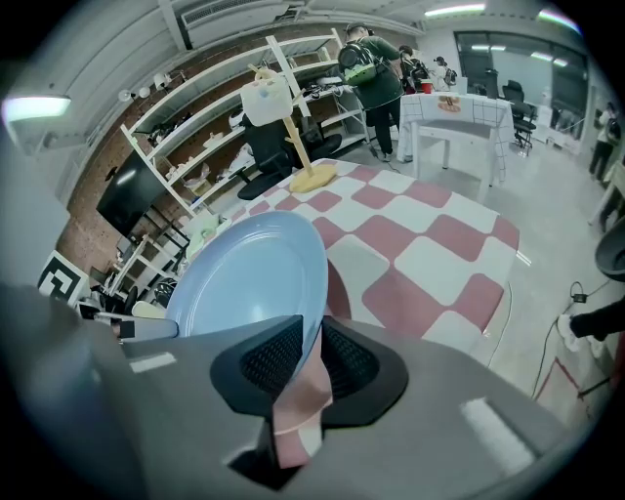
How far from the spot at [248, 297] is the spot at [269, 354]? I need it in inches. 4.2 inches.
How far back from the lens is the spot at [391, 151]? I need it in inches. 60.0 inches.
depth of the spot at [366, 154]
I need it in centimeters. 193.0 centimeters.
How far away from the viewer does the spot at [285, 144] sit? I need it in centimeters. 136.2 centimeters.
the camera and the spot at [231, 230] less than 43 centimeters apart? Yep.
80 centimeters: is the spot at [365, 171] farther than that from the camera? Nope.
